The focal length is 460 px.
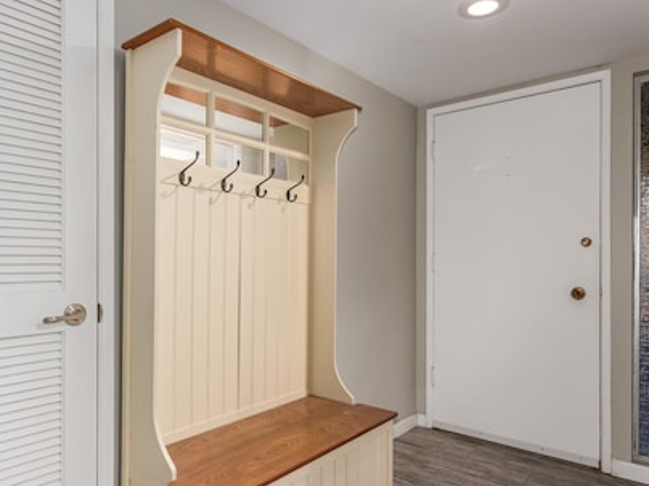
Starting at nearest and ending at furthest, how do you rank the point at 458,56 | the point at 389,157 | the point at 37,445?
the point at 37,445, the point at 458,56, the point at 389,157

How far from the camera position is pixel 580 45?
249cm

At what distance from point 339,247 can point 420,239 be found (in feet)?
3.23

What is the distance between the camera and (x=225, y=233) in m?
1.83

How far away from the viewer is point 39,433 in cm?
133

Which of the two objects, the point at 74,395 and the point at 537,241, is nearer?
the point at 74,395

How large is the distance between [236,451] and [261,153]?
1.21m

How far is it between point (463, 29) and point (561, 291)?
1615 millimetres

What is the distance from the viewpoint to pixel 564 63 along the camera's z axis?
272 centimetres

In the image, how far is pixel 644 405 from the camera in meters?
2.62

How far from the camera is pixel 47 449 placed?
1.34 metres

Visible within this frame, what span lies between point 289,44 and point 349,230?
41.1 inches

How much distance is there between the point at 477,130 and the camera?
10.3 ft

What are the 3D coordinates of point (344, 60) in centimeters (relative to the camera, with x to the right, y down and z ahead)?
(10, -101, 258)

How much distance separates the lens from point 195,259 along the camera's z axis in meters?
1.71

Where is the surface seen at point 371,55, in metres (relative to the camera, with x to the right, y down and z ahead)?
(0.24, -1.02, 2.53)

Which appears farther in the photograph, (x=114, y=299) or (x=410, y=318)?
(x=410, y=318)

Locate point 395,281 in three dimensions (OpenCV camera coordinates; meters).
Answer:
(0.46, 0.26, 3.11)

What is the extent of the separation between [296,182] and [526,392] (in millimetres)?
1994

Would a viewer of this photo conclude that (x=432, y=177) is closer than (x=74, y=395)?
No

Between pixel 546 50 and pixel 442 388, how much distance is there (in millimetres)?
2178

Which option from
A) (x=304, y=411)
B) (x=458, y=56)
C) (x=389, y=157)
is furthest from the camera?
(x=389, y=157)

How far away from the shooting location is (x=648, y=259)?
104 inches
